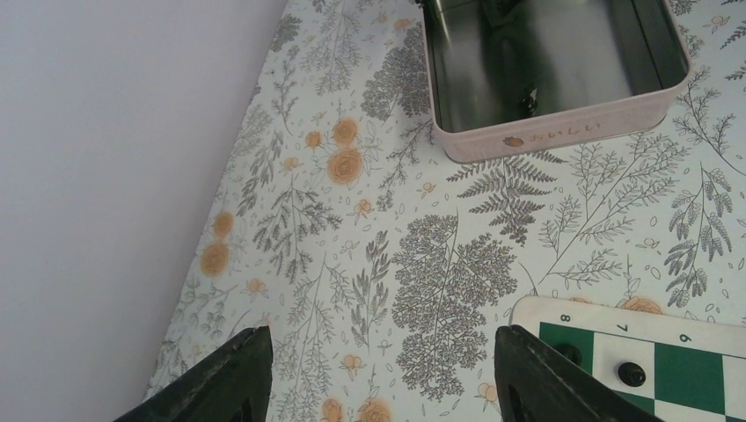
Query: Does aligning the hand with the chessboard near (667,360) involve moving right?
Result: yep
Query: You're trying to reach the small black pawn near (630,373). Move left or right?
Result: right
Query: Going 20 cm along the direction the fingers point: short of the chessboard still?
Result: nope
Query: what is distance of the small black pawn near (630,373) to the camera
No need to be exact.
Result: roughly 25 cm
Query: on the wrist cam picture how far up or down is the chessboard from where the fingers aim
No need to be exact.
Result: down by 13 cm
